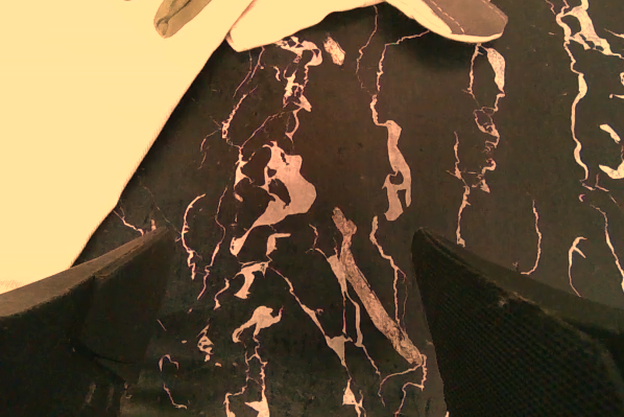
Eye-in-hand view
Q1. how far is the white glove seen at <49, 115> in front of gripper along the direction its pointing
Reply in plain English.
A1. Around 7.1 cm forward.

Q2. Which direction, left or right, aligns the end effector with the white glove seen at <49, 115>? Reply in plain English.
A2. Left, no doubt.

